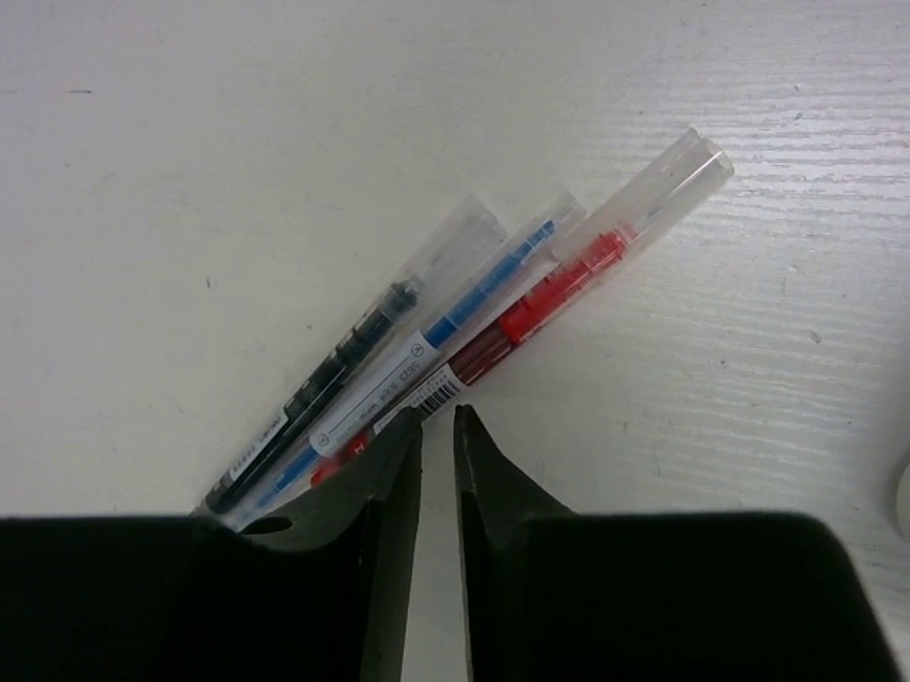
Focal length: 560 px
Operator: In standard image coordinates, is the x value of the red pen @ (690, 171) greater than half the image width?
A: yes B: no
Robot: A
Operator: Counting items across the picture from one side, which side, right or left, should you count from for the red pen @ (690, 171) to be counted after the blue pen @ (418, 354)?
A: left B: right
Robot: A
